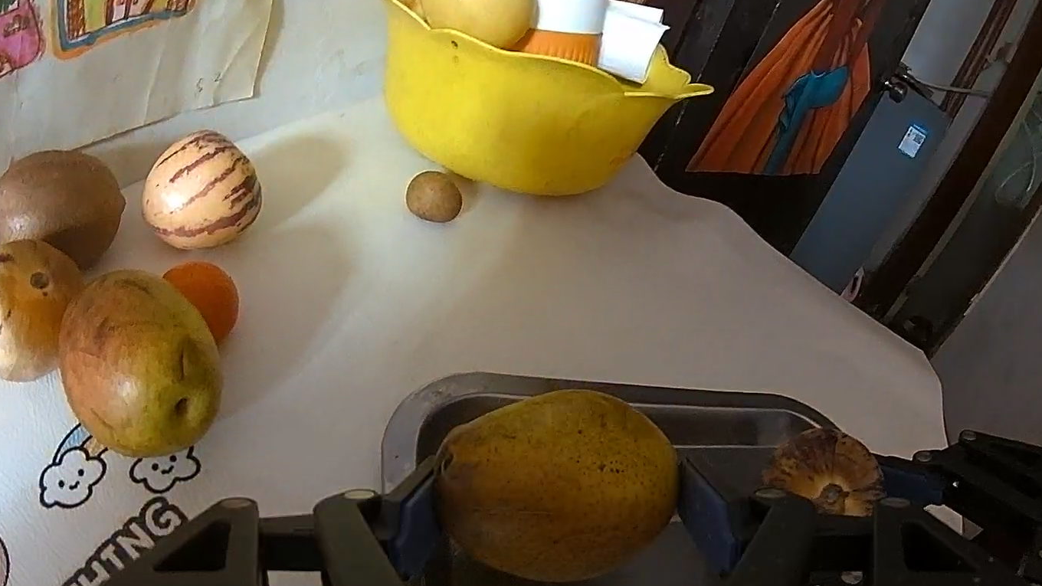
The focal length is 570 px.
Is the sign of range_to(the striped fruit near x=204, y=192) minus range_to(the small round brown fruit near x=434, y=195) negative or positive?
Negative
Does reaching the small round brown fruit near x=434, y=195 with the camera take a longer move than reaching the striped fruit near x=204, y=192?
Yes
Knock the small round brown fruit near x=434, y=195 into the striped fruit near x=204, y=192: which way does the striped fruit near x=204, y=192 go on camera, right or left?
Left
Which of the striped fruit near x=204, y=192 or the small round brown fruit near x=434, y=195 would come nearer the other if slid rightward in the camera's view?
The striped fruit
